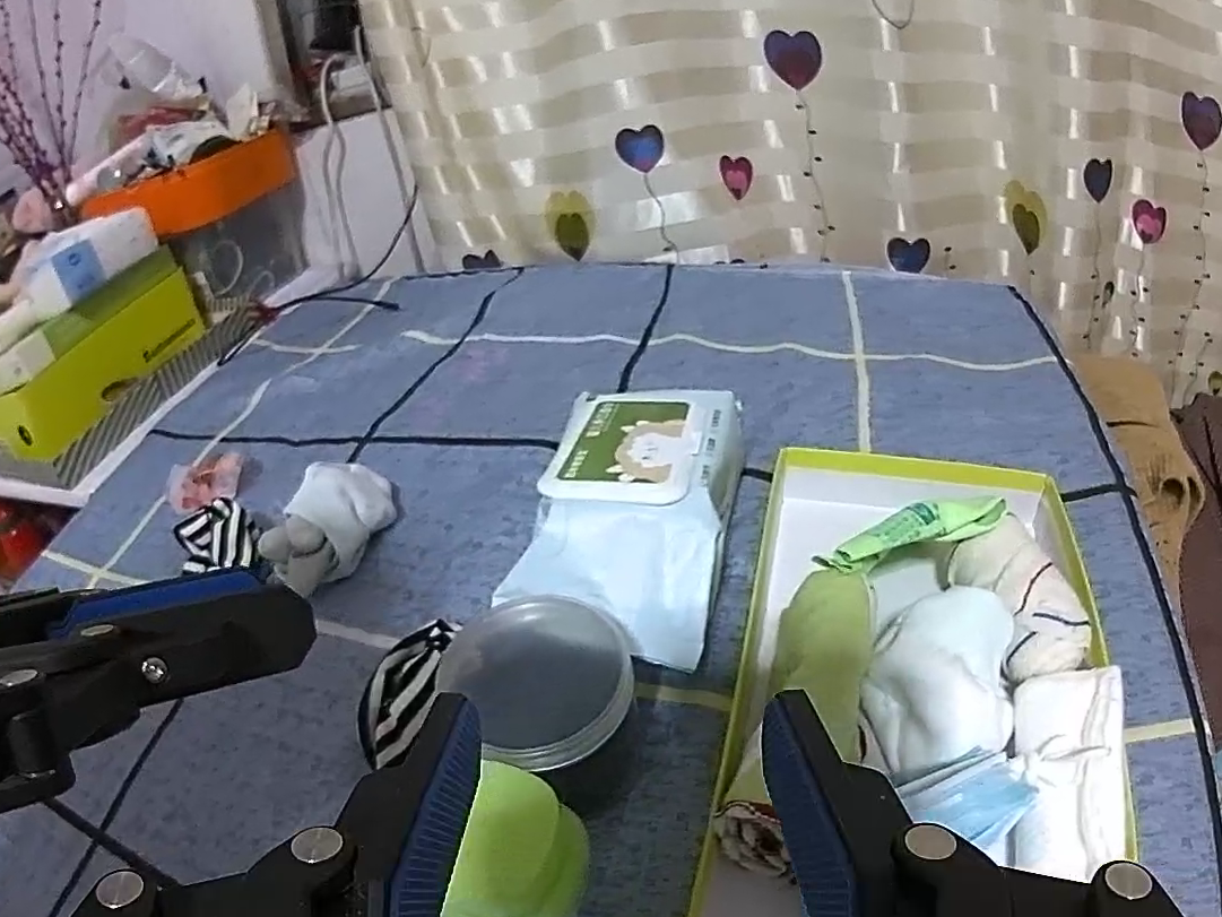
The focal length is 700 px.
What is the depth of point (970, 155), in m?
0.555
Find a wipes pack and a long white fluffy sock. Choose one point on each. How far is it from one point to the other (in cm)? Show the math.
Wipes pack: pixel (640, 482), depth ~ 28.6 cm
Long white fluffy sock: pixel (1004, 559), depth ~ 26.7 cm
Gap across the image ~ 16.0 cm
Depth gap = 28.6 - 26.7 = 1.9 cm
Total distance = sqrt(gap across the image**2 + depth gap**2) = sqrt(16.0**2 + 1.9**2) = 16.1 cm
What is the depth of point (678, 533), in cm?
27.6
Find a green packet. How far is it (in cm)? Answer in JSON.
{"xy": [929, 518], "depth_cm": 26.5}
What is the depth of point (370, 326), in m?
0.625
